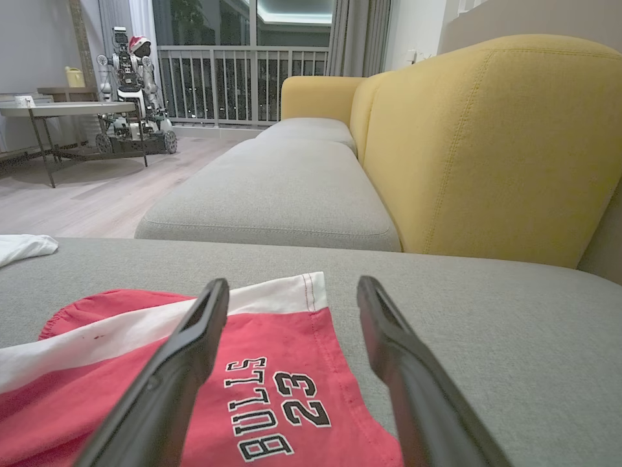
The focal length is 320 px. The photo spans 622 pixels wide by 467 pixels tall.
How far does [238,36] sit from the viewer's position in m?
3.704

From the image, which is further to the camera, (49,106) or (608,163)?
(49,106)

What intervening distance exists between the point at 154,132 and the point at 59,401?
10.389ft

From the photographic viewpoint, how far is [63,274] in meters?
0.348

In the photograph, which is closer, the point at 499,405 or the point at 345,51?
the point at 499,405

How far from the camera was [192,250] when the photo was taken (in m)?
0.425

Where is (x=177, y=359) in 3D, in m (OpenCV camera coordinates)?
(-0.032, 0.030, 0.071)

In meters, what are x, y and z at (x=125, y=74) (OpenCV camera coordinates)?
(-1.523, -1.308, 2.596)

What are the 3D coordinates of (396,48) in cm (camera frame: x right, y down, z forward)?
(70.2, -153.4, 281.8)

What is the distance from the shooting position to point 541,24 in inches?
33.74

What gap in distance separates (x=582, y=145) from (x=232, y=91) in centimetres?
394.0

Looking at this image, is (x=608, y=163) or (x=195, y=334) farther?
(x=608, y=163)

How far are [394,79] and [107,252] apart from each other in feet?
3.570

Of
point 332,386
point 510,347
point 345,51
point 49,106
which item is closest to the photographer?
point 332,386

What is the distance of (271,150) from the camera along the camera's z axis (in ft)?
3.915

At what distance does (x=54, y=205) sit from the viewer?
162.4 centimetres

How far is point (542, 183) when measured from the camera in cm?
54.7

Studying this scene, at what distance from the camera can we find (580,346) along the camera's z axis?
29.9 cm

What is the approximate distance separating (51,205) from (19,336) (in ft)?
5.915

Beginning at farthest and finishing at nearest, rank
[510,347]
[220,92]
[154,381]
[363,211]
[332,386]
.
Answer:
[220,92] → [363,211] → [510,347] → [332,386] → [154,381]

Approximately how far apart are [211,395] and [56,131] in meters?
3.481

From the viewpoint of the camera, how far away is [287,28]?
3.630 m

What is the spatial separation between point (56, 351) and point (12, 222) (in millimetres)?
1769
